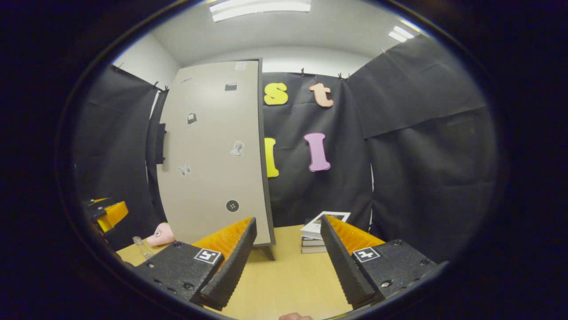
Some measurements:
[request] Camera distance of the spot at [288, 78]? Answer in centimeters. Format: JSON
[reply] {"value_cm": 104.0}
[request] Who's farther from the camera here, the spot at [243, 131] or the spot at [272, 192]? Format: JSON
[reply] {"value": "spot at [272, 192]"}
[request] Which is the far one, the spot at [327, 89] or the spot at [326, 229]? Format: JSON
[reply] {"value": "spot at [327, 89]"}
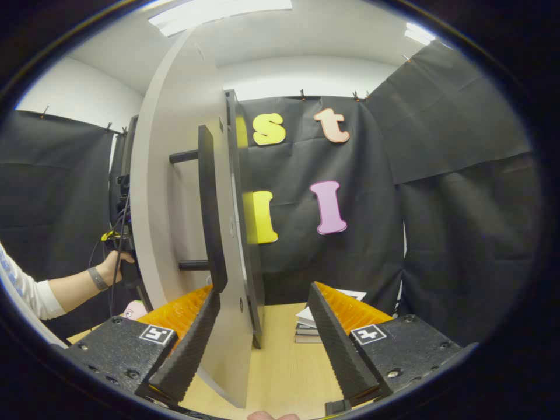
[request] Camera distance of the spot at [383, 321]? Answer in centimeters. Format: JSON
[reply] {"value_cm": 7.2}
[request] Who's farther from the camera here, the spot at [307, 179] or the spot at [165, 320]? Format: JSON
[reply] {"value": "spot at [307, 179]"}
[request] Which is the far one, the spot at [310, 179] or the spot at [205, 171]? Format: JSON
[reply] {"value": "spot at [310, 179]"}
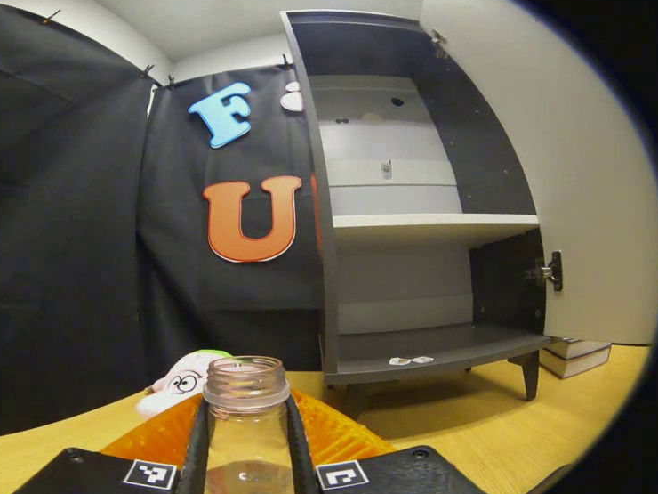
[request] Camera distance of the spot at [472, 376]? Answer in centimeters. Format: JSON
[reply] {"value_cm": 51.5}
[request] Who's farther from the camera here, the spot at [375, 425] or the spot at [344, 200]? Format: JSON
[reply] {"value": "spot at [344, 200]"}
